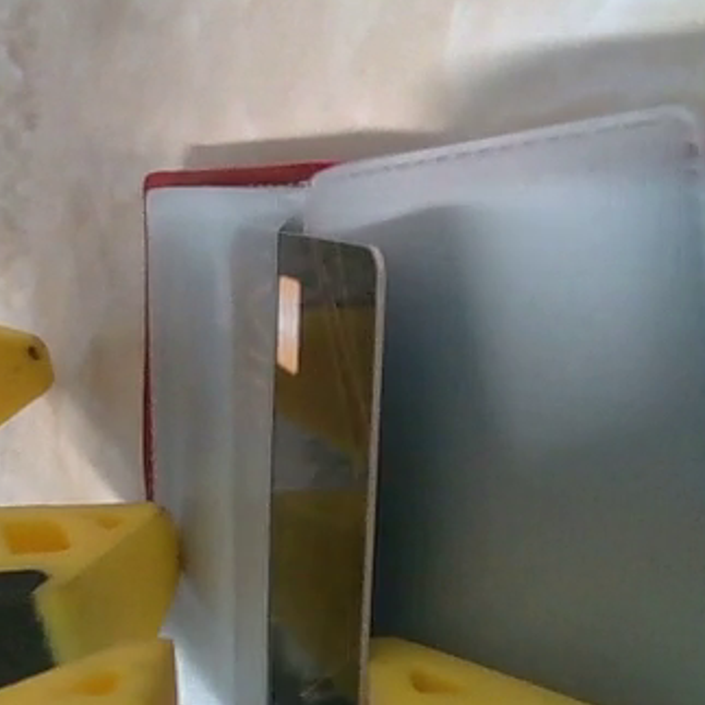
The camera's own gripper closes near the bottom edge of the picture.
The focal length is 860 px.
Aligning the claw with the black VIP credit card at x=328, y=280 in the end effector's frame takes 0.7 cm right and 3.8 cm up.
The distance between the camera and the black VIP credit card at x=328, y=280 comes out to 9.6 cm.
